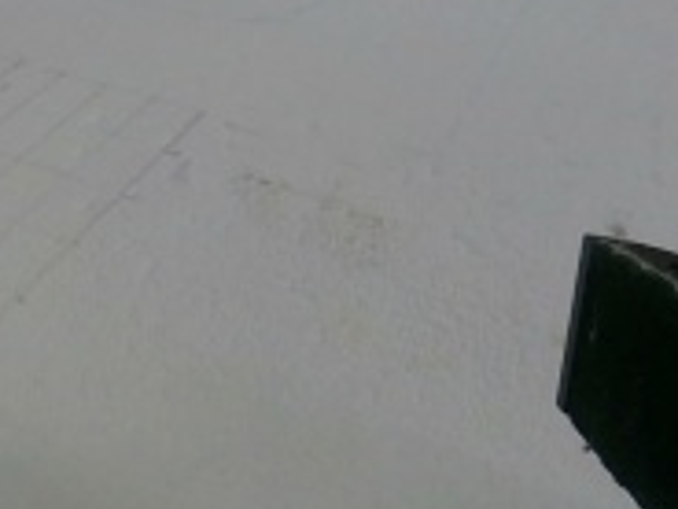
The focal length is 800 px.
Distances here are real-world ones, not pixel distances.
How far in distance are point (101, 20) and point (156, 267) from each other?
144 millimetres

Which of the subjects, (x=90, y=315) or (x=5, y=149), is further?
(x=5, y=149)

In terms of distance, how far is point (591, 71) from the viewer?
290 millimetres

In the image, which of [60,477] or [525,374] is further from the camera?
[525,374]

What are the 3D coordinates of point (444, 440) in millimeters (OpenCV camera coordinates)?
(21, 39, 176)

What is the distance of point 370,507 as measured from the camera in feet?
0.536

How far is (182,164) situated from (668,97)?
0.517 ft

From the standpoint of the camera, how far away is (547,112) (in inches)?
10.66

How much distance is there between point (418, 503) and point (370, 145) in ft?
0.395

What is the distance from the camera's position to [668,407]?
8.9cm

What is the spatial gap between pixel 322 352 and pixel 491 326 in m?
0.041

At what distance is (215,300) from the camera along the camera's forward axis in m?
0.200

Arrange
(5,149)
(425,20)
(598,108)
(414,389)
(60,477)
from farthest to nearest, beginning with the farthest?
(425,20)
(598,108)
(5,149)
(414,389)
(60,477)

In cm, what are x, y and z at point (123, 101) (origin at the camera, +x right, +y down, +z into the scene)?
(-7.3, -5.2, 26.3)

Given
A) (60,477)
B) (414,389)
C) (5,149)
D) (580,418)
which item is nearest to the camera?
(580,418)

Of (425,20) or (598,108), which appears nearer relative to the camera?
(598,108)

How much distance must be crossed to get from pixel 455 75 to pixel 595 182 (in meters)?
0.065

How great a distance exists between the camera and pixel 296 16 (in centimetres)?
31.2

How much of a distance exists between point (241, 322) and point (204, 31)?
14.8 centimetres

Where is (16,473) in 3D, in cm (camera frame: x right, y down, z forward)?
(-6.7, 4.6, 15.9)

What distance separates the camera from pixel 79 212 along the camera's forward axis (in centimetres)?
22.1

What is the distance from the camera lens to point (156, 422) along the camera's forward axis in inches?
6.78

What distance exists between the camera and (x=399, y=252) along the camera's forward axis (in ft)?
0.716
